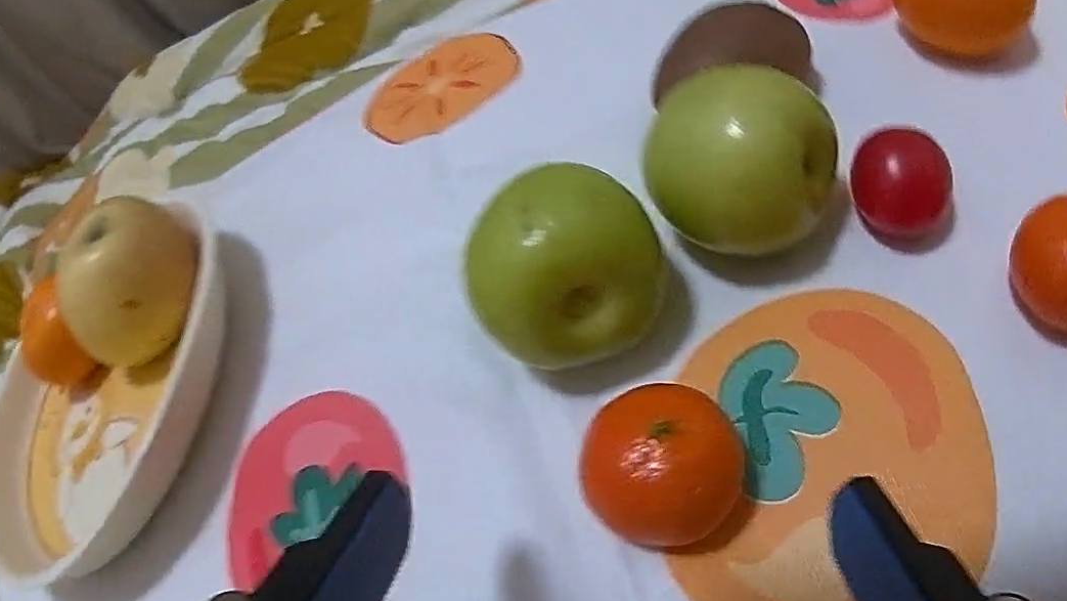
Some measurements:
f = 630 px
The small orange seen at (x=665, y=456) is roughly 0.04 meters across.
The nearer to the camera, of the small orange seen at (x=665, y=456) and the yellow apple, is the small orange.
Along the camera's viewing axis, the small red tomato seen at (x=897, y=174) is 0.16 meters out.
